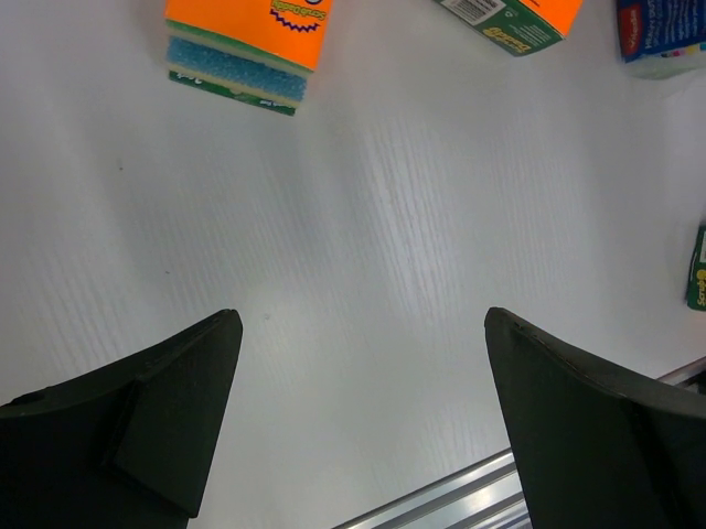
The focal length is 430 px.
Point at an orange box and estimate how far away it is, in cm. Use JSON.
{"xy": [278, 33], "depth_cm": 19.3}
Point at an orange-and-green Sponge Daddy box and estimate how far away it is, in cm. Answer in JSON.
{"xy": [244, 50], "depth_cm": 19.9}
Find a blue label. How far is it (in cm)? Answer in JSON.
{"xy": [653, 27], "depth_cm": 27.6}
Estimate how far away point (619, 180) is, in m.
0.320
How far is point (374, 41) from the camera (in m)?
0.254
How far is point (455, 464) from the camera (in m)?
0.325
